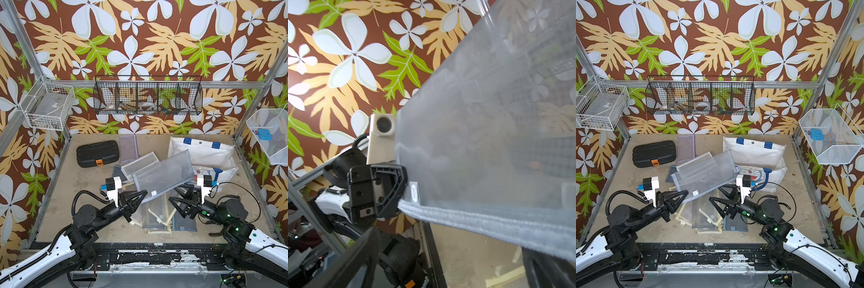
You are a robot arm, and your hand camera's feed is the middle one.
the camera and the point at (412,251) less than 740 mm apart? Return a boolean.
True
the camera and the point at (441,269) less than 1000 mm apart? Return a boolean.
True
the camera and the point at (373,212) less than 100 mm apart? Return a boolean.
False
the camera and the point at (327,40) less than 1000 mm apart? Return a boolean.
True
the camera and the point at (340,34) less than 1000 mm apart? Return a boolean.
True
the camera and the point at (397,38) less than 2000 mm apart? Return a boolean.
True
